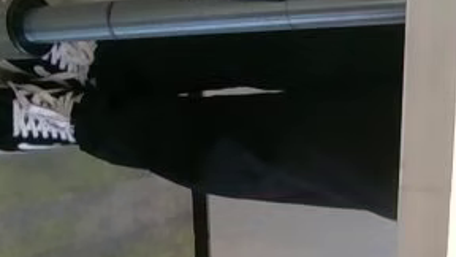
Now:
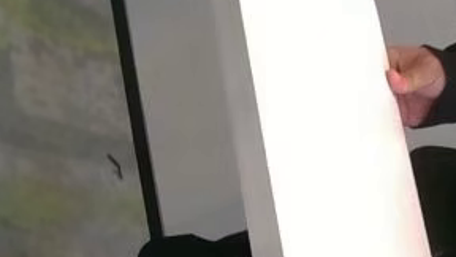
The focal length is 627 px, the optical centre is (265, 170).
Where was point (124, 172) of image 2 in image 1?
out of view
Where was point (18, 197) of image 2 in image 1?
out of view
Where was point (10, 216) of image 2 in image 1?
out of view
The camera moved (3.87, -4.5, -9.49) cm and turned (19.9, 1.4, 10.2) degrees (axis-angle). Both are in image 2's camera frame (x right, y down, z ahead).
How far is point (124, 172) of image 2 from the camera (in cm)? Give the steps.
In image 1: out of view, so can't triangulate
Depth ≈ 159.8 cm
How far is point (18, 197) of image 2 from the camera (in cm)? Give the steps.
In image 1: out of view, so can't triangulate
Depth ≈ 124.0 cm
